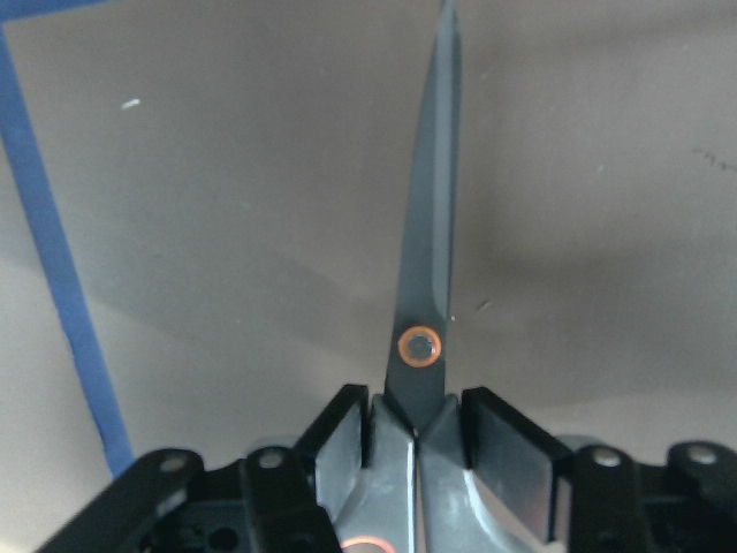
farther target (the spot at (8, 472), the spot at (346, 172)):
the spot at (8, 472)
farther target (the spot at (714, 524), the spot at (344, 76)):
the spot at (344, 76)
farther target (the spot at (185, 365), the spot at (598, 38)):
the spot at (185, 365)
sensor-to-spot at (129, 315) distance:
16.2 centimetres
